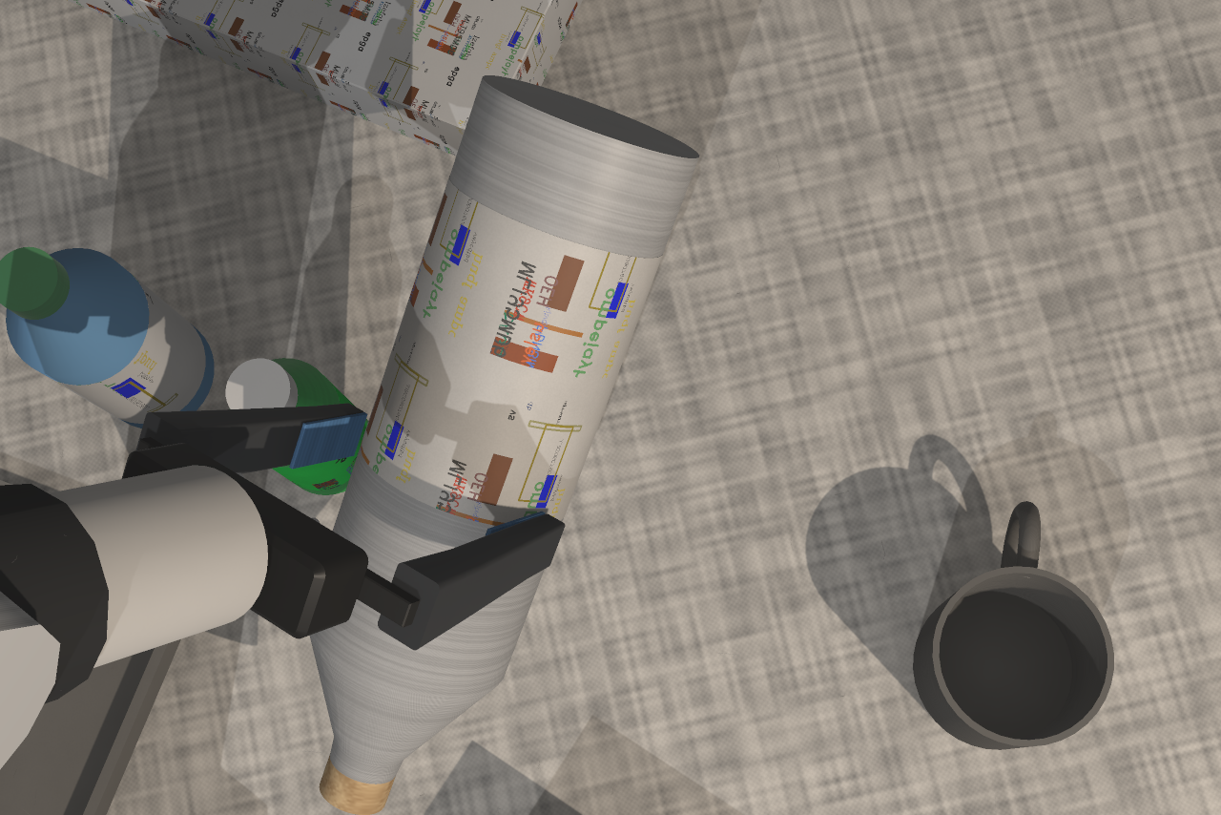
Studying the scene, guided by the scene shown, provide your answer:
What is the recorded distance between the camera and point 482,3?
2.755ft

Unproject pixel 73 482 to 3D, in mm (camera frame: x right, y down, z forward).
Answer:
(-289, 40, 850)

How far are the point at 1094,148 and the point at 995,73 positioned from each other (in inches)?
2.67

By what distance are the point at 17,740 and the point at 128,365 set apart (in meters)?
0.374

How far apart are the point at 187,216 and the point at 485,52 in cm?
19.4

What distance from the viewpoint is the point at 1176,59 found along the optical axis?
0.858 metres

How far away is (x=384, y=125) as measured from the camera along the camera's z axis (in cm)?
87.8

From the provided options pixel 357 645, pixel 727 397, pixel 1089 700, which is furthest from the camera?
pixel 727 397

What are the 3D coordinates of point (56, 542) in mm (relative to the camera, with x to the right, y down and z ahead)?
(-147, 36, 419)

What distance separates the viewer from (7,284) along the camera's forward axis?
699 mm

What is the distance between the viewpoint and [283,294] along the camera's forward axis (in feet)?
2.838

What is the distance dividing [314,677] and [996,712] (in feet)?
1.136

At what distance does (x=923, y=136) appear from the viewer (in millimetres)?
858

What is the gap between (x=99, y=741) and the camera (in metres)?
0.813

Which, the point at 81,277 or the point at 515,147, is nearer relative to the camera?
the point at 515,147

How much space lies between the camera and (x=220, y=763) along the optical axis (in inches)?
31.86

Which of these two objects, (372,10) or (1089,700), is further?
(372,10)
